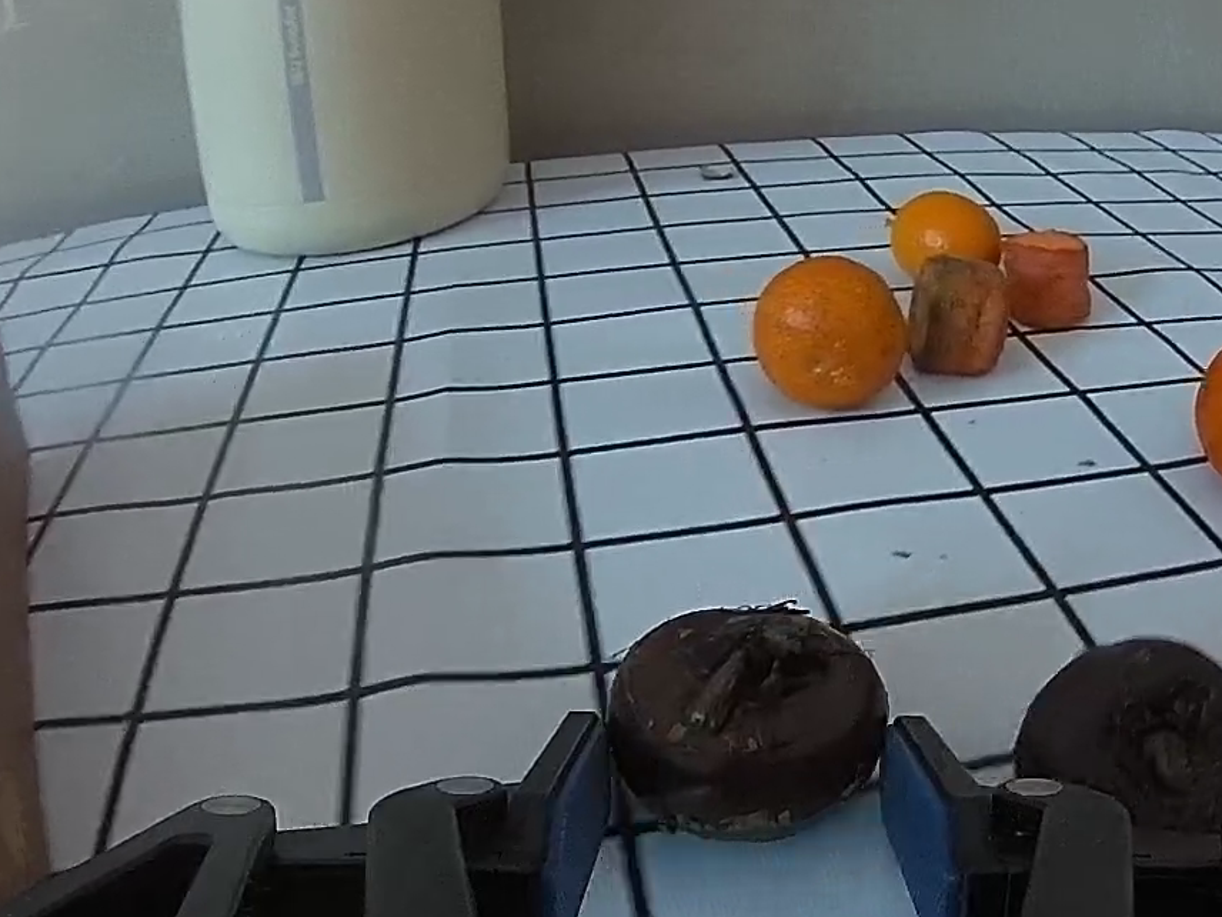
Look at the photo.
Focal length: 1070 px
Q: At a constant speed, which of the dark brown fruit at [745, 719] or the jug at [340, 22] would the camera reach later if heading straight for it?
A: the jug
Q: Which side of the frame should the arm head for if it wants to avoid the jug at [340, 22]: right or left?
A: right
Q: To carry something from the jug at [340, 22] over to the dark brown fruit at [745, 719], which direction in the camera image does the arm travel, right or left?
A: right
